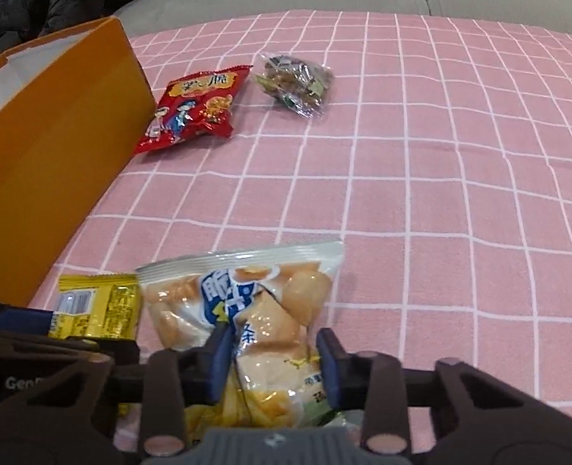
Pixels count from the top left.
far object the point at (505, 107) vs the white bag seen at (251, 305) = the point at (505, 107)
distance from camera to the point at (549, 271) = 18.5 centimeters
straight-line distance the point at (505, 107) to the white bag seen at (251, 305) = 28.7 centimeters
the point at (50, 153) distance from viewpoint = 23.0 centimeters
